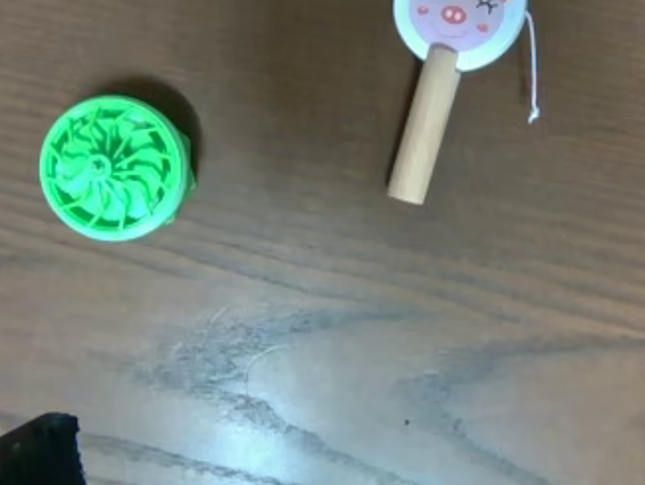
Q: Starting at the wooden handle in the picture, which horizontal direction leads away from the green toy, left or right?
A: Right.
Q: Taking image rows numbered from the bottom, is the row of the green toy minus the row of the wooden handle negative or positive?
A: Negative.
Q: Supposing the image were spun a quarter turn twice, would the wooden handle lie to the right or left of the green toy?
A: Left.
